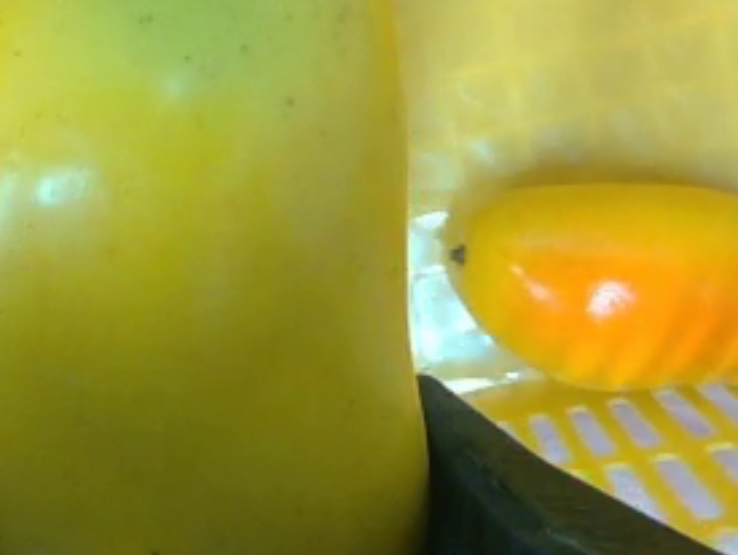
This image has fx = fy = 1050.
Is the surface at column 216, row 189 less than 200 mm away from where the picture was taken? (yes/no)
Yes.
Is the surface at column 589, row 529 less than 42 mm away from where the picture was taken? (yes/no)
No.
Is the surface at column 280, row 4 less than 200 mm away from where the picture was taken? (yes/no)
Yes.
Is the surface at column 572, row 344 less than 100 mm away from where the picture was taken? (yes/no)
No.
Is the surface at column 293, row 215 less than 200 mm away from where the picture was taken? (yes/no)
Yes.
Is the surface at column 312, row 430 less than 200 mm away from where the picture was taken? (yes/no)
Yes.
